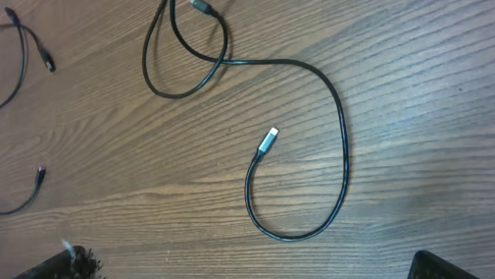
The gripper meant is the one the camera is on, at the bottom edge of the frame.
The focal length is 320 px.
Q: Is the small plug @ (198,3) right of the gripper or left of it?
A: Easy: left.
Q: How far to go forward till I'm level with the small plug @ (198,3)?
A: 334mm from the fingertips.
